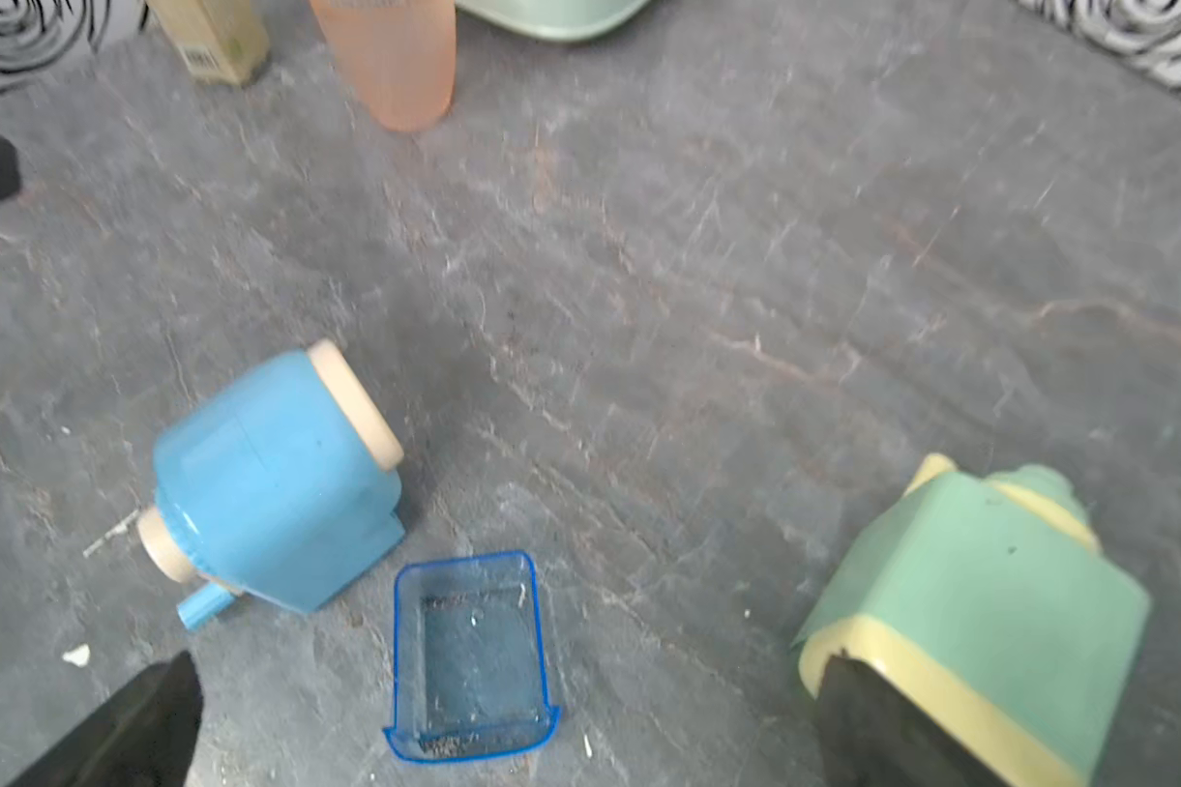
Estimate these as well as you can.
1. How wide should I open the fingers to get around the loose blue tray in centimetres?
5.6cm.
